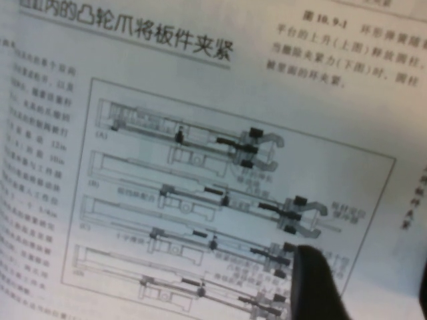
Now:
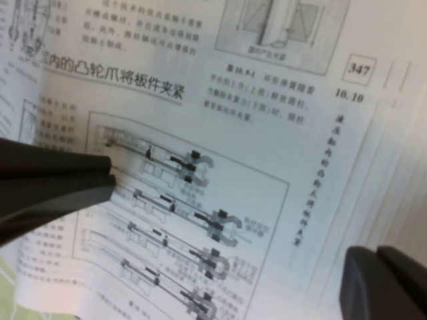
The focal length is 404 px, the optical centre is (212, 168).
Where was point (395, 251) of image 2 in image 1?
on the gripper
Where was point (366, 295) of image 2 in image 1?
on the gripper
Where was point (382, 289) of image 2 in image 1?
on the gripper
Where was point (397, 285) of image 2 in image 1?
on the gripper
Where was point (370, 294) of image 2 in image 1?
on the gripper
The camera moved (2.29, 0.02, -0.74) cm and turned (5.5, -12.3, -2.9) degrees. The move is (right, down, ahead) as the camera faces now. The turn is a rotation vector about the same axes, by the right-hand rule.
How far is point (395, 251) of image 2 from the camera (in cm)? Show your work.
Match in image 1: it moves with the camera, so can't triangulate
Depth: about 11.2 cm
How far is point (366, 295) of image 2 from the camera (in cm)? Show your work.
Match in image 1: it moves with the camera, so can't triangulate
Depth: about 9.1 cm
